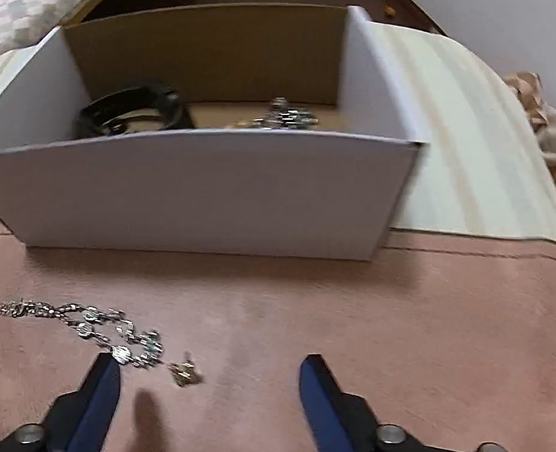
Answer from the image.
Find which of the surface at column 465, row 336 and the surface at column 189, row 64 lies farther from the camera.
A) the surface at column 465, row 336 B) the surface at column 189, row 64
B

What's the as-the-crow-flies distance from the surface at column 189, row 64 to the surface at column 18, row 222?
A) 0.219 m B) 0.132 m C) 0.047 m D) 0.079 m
B

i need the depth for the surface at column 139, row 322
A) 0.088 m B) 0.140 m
B

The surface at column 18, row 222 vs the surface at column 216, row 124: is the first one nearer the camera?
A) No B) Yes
B

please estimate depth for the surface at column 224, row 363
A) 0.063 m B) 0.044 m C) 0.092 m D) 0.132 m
D

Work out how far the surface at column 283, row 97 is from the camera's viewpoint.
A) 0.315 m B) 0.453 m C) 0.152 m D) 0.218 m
D

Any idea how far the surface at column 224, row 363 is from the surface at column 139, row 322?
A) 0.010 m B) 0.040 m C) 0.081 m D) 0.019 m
B

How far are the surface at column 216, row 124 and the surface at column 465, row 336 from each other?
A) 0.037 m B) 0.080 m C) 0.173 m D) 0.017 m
C

